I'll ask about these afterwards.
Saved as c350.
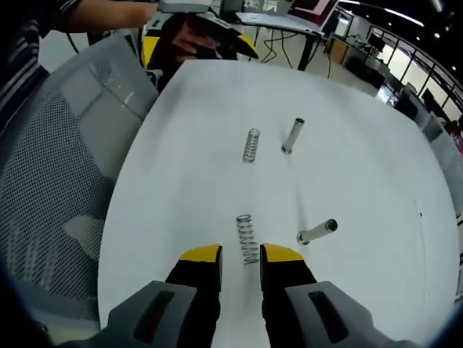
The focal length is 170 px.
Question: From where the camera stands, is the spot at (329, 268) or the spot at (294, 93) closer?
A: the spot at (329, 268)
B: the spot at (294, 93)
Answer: A: the spot at (329, 268)

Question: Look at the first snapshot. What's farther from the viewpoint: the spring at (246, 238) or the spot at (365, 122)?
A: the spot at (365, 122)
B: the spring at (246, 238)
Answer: A: the spot at (365, 122)

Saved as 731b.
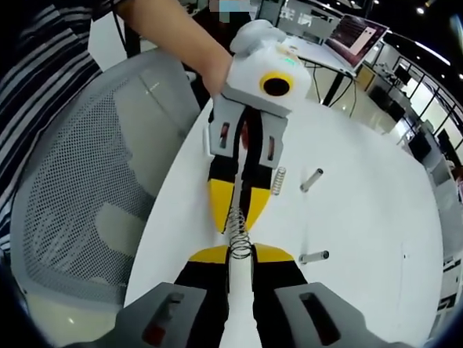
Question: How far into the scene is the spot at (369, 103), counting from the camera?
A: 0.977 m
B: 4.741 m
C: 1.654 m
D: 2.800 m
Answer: D: 2.800 m

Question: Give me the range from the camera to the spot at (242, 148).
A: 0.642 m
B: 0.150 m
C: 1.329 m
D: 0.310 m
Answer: D: 0.310 m

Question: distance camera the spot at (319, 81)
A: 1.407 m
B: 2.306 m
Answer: B: 2.306 m

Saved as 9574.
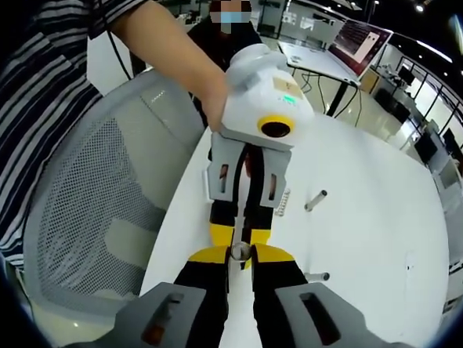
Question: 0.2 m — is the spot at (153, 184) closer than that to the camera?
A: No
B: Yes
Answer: A: No

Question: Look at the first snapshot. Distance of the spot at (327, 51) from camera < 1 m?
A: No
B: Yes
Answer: A: No

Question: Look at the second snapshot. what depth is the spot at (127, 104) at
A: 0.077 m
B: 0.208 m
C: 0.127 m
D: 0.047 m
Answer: B: 0.208 m

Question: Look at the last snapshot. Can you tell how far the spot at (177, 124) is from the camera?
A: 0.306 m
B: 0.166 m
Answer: A: 0.306 m

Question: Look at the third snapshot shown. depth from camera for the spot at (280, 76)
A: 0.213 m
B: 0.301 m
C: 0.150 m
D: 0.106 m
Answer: D: 0.106 m

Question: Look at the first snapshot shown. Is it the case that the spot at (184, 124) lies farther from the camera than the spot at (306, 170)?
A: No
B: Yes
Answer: B: Yes

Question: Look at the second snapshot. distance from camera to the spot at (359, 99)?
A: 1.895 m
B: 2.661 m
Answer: B: 2.661 m

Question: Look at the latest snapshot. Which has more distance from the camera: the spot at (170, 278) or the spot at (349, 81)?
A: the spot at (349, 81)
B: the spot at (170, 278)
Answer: A: the spot at (349, 81)

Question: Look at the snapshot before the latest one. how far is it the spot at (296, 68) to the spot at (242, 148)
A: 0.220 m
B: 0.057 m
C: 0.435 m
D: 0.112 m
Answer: A: 0.220 m

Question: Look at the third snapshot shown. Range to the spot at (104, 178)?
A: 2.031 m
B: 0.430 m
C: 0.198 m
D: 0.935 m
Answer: C: 0.198 m

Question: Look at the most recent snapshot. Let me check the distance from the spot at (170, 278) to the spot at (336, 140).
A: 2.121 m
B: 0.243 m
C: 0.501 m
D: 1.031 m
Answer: C: 0.501 m

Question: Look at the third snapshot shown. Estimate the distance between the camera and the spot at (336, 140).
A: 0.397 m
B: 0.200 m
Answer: A: 0.397 m

